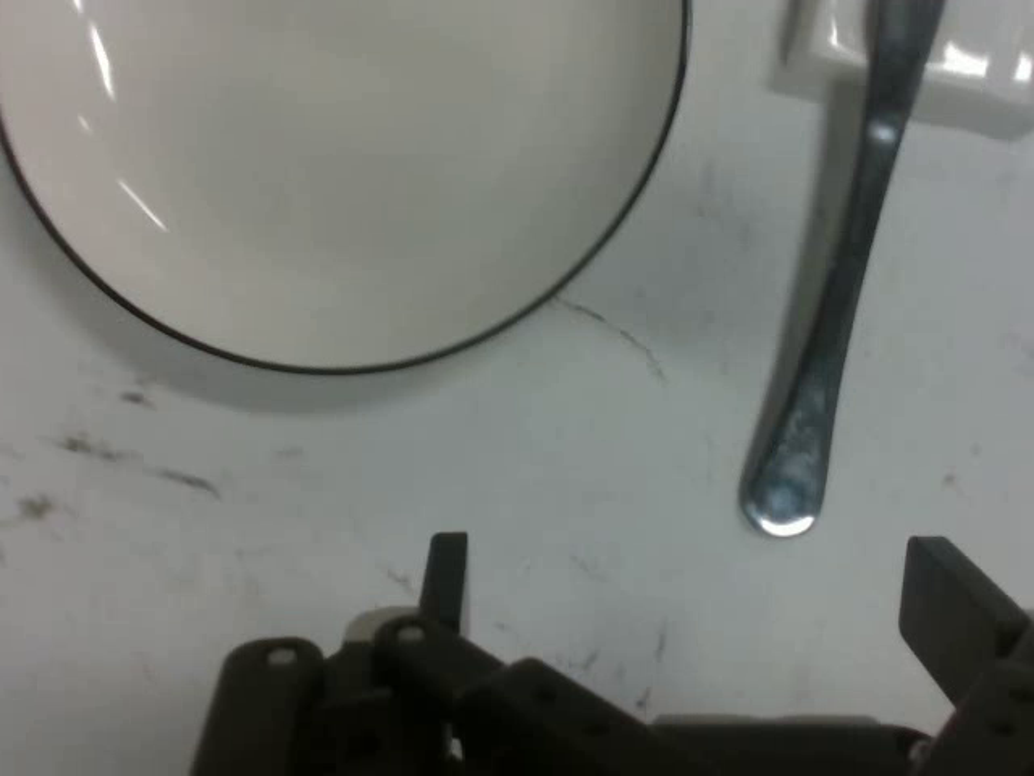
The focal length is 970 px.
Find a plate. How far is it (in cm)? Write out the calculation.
Pixel: (311, 185)
Opposite edges: (23, 185), (642, 185)
Size in pixels = 642 − 23 = 619 px
Actual size ≈ 16.4 cm
Distance = focal length × actual size ÷ size in pixels = 970 × 16.4 ÷ 619 = 25.7 cm
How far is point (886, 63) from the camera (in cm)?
25.8
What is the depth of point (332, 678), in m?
0.124
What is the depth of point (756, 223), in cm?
27.7
